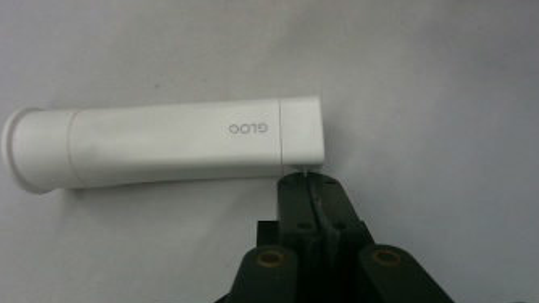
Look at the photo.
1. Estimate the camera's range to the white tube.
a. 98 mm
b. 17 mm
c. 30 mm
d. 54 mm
a
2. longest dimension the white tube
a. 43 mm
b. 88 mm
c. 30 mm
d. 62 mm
b
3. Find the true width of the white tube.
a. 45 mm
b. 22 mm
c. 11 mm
b
